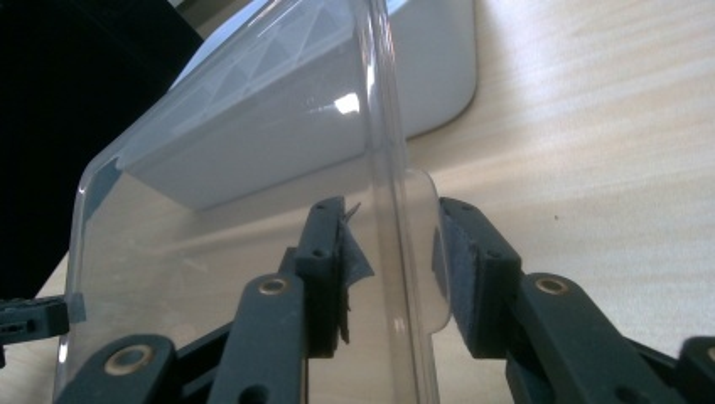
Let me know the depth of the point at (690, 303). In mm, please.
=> ~119 mm
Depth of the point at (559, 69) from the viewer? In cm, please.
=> ~20.7 cm
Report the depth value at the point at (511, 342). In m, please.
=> ~0.071 m
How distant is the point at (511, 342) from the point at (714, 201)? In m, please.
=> ~0.119 m
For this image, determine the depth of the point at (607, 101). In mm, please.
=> ~178 mm
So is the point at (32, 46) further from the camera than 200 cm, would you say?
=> no
